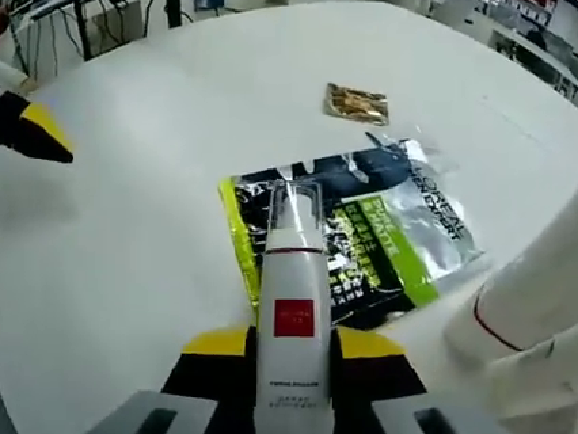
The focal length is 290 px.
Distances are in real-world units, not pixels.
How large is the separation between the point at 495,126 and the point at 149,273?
39.2 cm

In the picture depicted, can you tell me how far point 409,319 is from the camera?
138 mm

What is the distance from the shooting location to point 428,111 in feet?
0.89

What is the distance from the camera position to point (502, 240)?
0.567 feet

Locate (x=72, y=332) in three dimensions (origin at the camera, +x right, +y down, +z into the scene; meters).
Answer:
(-0.119, 0.065, 0.115)

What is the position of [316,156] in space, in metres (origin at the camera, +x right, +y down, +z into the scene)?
(0.021, -0.045, 0.210)

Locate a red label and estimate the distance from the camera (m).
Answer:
[293, 312], 0.107 m

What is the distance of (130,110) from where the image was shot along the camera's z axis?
0.777 feet

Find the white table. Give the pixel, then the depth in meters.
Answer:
(139,229), 0.160 meters

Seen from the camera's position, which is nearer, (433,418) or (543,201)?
(433,418)

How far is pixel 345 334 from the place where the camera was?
0.10 m

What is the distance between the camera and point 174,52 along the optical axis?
329mm

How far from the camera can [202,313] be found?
0.440ft

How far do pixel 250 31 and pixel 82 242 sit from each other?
1.325 feet

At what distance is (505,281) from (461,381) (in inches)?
2.60

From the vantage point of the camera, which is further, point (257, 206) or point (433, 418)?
point (257, 206)

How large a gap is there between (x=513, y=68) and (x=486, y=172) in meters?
0.66

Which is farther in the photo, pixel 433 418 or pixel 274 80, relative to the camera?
pixel 274 80

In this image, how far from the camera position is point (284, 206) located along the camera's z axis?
0.482 feet
